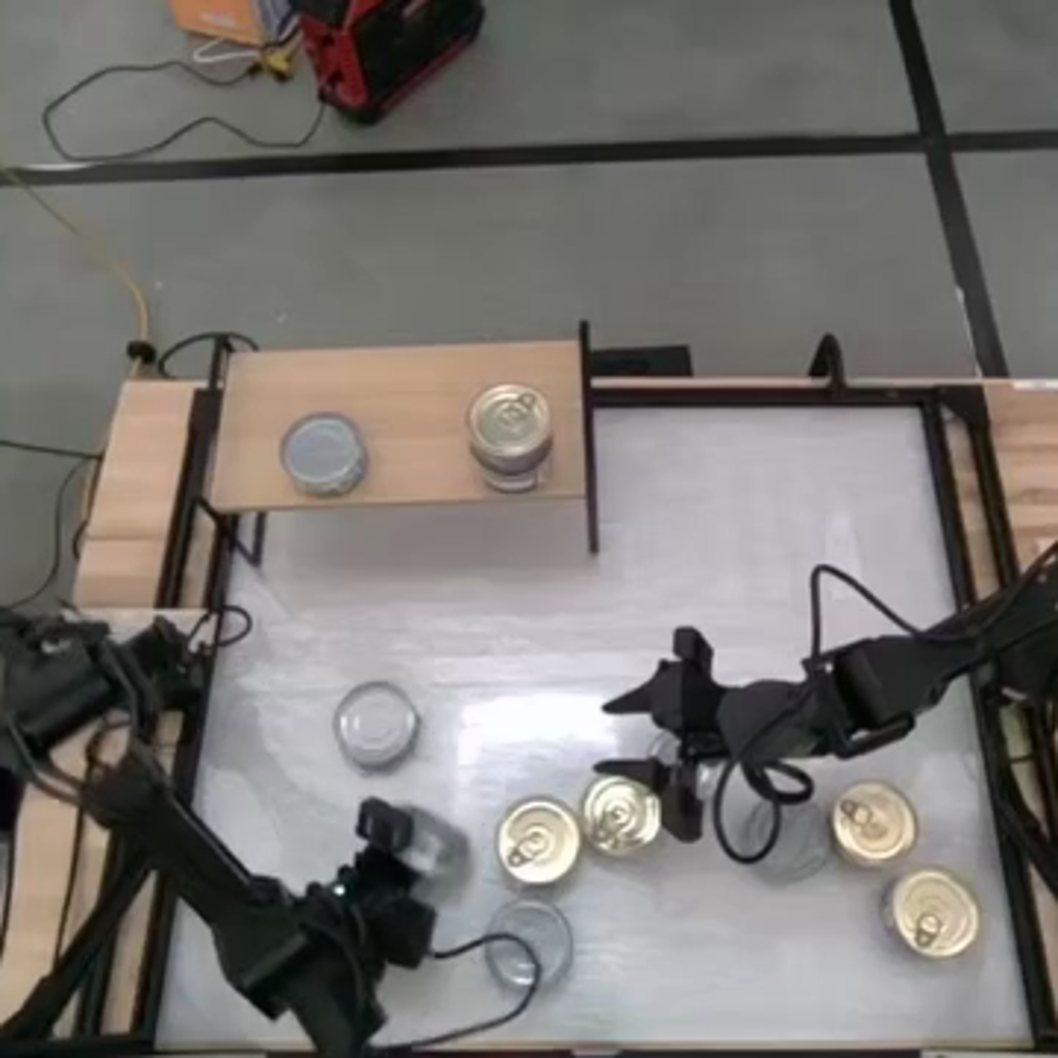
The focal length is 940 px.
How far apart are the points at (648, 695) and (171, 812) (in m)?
0.404
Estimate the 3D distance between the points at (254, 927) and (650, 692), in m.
0.375
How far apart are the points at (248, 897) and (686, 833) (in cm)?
34.3
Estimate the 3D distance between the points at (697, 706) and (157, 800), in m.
0.408
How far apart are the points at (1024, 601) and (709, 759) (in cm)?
28.2
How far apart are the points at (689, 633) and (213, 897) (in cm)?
43.8
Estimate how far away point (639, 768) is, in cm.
81.0
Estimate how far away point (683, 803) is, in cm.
76.1
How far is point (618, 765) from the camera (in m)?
0.825
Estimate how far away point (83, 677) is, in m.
0.657
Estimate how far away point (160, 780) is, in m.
0.648
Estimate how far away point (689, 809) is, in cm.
76.0
